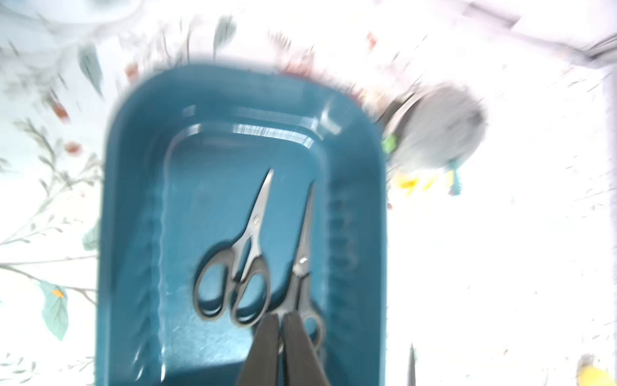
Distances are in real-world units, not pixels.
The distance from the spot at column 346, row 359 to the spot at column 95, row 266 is 0.193m.
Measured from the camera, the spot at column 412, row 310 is 0.238m away.
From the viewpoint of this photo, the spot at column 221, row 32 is 0.173m away.
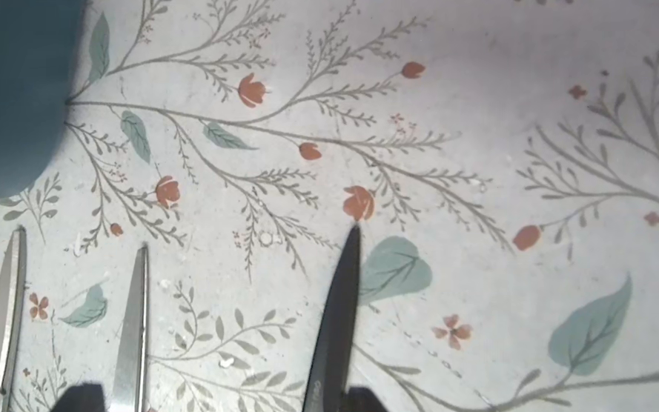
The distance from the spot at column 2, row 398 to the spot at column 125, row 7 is 0.184m.
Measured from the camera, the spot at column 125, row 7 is 0.193m away.
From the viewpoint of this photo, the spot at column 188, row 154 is 0.198m away.
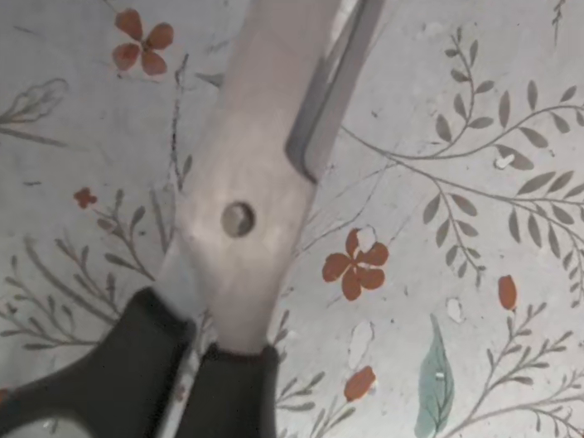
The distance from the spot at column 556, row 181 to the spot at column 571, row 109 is 0.018m.
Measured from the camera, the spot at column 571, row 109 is 0.145m away.
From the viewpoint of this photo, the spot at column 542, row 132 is 0.143m away.
